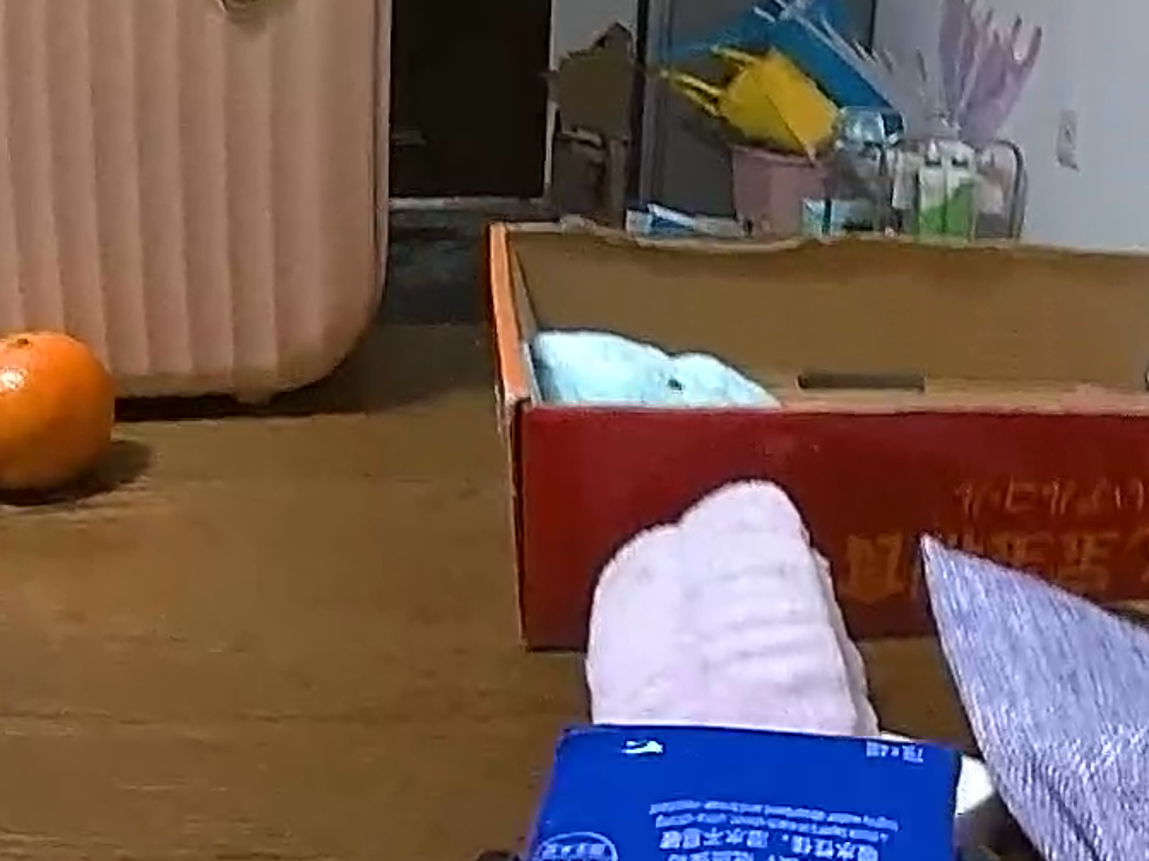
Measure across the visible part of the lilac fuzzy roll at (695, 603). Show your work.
Real span ~ 5.5 cm
Edges: (592, 598), (840, 610)
Apparent span = sqrt((840 - 592)**2 + (610 - 598)**2) = 248 px
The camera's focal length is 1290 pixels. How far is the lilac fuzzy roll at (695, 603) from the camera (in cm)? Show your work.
Distance from the camera = focal length * real span / apparent span = 1290 * 5.5 / 248 = 28.6 cm
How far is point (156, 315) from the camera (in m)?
0.46
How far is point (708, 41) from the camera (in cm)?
279.5
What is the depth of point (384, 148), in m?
0.49
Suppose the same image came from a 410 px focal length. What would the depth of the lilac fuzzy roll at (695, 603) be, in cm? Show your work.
Distance from the camera = focal length * real span / apparent span = 410 * 5.5 / 248 = 9.1 cm
